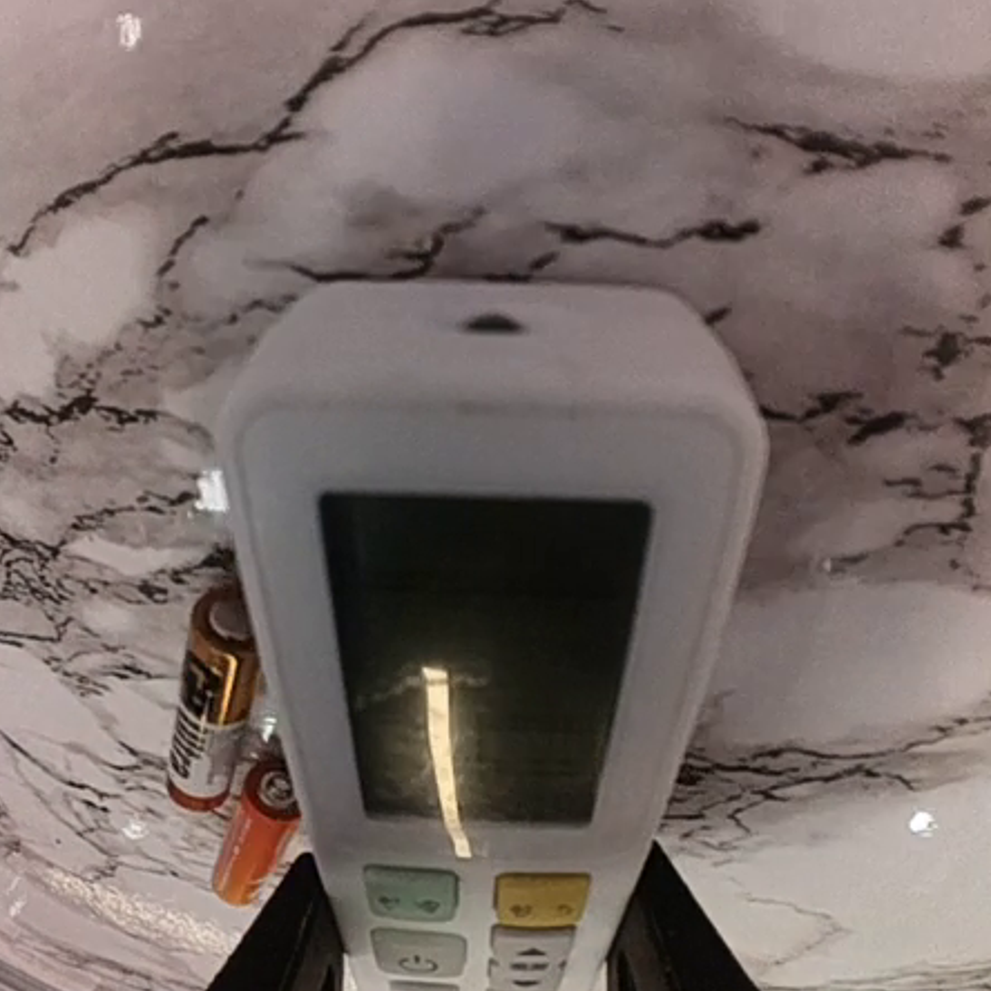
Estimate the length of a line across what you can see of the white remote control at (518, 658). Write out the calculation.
Actual size ≈ 3.6 cm
Edge pixels: (262, 658), (713, 658)
Size in the image = 713 - 262 = 451 px
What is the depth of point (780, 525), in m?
0.068
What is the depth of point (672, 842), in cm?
9.8
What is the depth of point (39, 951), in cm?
25.5
